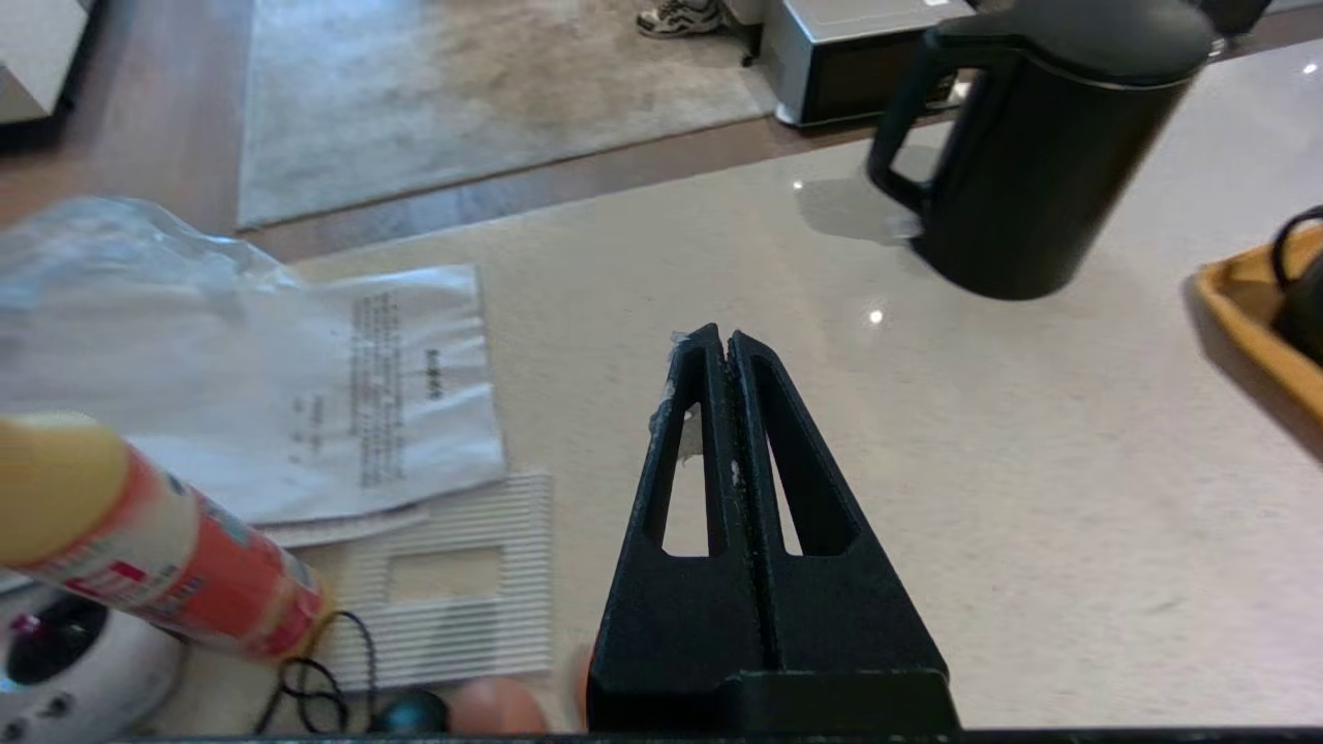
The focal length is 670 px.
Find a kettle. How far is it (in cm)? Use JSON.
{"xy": [1090, 63], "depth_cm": 38.4}
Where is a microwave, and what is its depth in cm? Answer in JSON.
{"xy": [838, 42], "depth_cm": 166.7}
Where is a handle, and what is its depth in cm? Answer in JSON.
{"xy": [1279, 270], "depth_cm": 48.6}
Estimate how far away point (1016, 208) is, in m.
0.459
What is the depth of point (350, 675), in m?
0.365
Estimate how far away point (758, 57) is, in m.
2.024
